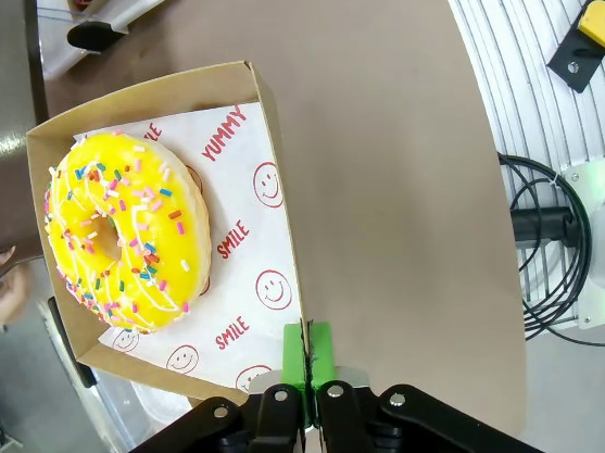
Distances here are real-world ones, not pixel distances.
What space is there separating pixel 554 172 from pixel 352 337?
0.33 meters

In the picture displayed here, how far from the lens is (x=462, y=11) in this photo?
1.432 ft

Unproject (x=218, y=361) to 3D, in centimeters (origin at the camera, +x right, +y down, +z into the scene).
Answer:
(-4.1, 6.7, 18.4)

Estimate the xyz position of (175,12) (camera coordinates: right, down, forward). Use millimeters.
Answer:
(-154, -261, 414)

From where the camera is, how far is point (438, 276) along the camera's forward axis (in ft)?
1.27

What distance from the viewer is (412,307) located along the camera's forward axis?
1.324 feet

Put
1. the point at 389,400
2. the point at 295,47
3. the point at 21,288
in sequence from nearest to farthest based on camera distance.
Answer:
1. the point at 389,400
2. the point at 21,288
3. the point at 295,47

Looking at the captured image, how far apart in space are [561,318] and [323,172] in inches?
15.79

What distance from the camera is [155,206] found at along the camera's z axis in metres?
0.14

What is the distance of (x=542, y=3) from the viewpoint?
0.40 m

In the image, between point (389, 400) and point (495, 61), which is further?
point (495, 61)

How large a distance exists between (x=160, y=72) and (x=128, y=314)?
0.38 meters

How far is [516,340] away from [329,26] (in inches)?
15.24

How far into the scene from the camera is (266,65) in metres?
0.40

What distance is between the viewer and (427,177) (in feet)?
1.22

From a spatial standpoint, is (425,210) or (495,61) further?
(495,61)

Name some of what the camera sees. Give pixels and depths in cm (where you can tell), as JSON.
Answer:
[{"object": "yellow donut", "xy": [125, 244]}, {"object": "cardboard box", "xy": [271, 217], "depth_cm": 15.5}]

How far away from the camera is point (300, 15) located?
0.37 meters
